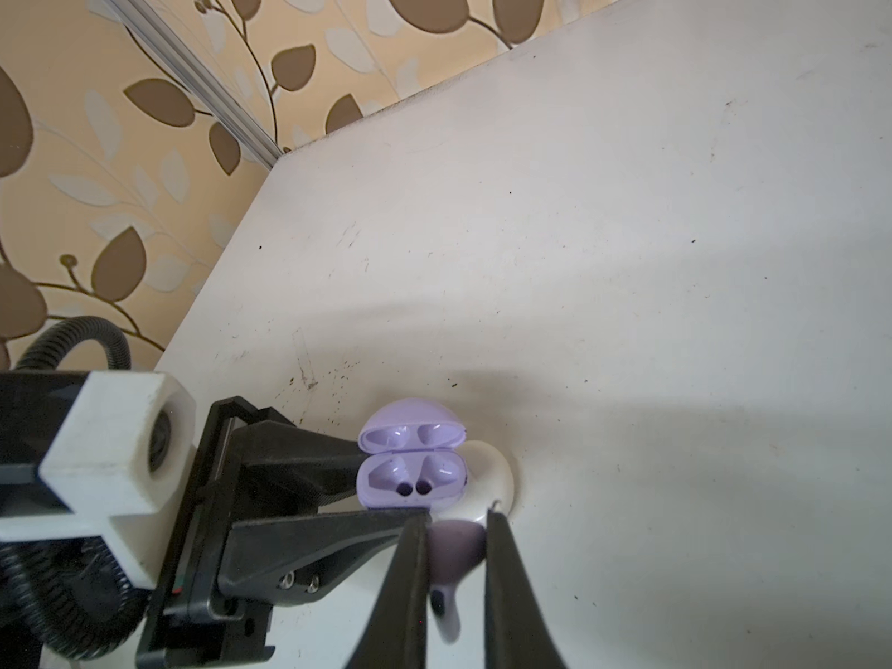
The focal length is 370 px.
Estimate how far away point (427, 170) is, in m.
0.450
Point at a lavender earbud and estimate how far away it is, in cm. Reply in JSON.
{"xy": [457, 537], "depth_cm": 9.7}
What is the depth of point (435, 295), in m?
0.335
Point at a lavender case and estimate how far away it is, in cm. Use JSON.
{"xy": [412, 472], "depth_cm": 17.3}
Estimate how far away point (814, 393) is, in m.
0.178
